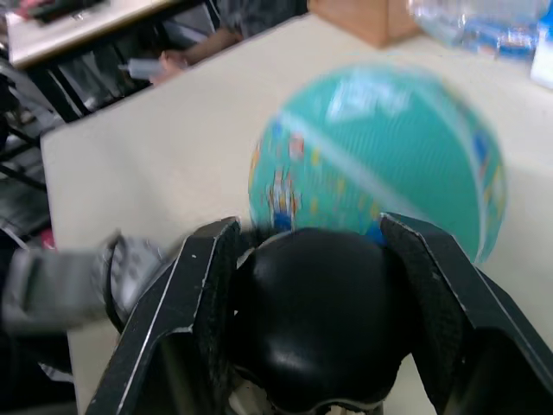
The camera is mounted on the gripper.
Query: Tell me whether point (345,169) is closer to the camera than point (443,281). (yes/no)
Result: no
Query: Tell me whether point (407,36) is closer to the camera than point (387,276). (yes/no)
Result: no
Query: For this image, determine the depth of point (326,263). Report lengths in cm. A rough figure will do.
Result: 8 cm
